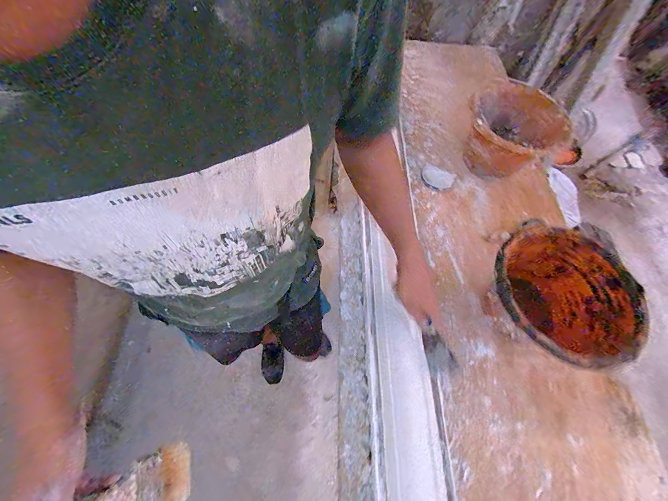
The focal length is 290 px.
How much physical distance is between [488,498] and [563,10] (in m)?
1.412

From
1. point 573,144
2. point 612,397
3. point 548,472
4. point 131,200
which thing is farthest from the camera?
point 573,144

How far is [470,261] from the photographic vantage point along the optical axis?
0.684 meters

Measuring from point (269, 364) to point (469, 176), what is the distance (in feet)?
3.501

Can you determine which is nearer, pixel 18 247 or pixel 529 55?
pixel 18 247

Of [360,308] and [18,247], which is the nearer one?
[18,247]

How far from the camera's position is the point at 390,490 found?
1.471ft

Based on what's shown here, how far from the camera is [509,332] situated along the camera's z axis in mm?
582

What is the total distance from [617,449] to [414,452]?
0.400m

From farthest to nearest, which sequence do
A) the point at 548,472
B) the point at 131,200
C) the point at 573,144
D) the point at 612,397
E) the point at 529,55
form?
1. the point at 573,144
2. the point at 529,55
3. the point at 612,397
4. the point at 548,472
5. the point at 131,200

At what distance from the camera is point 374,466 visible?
1.536 ft

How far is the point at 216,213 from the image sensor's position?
0.783 ft

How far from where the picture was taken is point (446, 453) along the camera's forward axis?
0.478m

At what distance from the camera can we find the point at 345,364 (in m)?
0.579

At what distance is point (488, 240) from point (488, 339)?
0.249 m

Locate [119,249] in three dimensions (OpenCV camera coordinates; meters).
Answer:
(-0.186, -0.001, 0.248)

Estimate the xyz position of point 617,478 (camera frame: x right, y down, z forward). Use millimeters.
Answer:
(507, 408, 513)

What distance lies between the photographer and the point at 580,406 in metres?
0.563

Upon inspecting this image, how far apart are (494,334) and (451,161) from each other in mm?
502

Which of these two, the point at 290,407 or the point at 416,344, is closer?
the point at 416,344

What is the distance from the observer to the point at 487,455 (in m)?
0.522

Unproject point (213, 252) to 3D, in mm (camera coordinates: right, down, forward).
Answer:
(-118, 2, 281)

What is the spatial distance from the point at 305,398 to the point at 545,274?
1137mm
